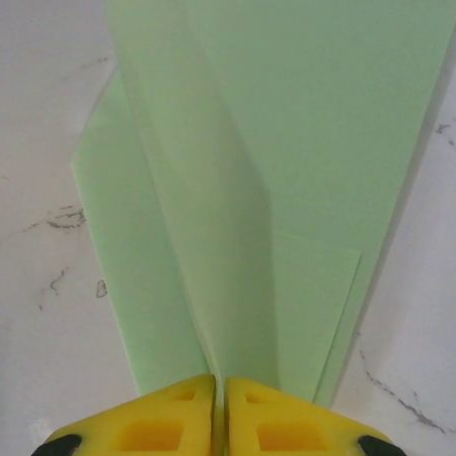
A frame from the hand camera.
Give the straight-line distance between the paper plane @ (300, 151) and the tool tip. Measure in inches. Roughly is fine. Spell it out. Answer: Three inches.
